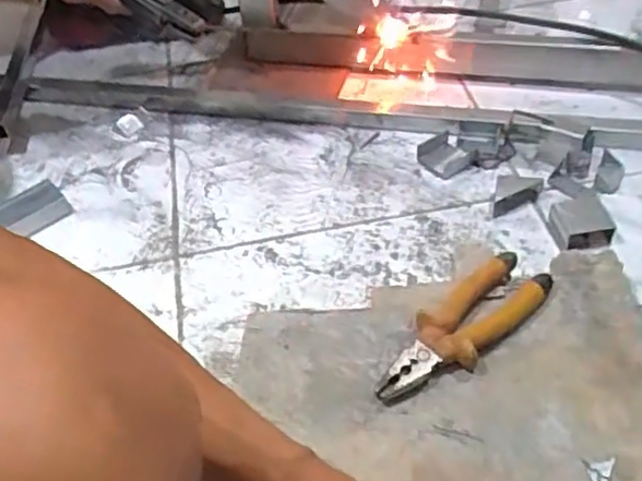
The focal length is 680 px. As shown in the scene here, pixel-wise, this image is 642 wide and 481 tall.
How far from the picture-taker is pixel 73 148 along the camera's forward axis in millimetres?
874

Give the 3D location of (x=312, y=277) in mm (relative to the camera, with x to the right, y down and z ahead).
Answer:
(-9, 39, 705)

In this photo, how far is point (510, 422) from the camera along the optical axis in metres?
0.578

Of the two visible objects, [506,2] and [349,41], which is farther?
[506,2]

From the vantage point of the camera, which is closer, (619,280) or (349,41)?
(619,280)

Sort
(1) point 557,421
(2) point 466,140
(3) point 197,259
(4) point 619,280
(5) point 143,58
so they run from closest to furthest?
1. (1) point 557,421
2. (4) point 619,280
3. (3) point 197,259
4. (2) point 466,140
5. (5) point 143,58

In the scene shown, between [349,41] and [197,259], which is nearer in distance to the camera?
[197,259]

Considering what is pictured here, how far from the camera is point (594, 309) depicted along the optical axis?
62.1cm

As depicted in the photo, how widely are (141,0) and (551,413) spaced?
1.914 ft

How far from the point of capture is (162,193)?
80.4cm

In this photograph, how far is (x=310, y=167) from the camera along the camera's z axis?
0.823m

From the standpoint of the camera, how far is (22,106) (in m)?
0.927

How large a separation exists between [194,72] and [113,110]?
0.139 m

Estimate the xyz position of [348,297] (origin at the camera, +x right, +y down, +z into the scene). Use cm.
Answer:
(2.8, 5.7, 68.4)

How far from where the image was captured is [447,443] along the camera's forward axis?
22.26 inches

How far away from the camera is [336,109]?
33.97 inches

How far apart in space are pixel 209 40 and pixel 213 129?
0.188 meters

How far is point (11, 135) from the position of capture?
86.8 cm

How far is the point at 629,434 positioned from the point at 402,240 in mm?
287

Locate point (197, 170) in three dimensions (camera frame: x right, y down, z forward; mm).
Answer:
(-154, -87, 835)

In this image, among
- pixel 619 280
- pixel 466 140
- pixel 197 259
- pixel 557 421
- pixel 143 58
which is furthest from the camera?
pixel 143 58

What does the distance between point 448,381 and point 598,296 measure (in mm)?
160

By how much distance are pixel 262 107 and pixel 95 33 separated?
29.3cm
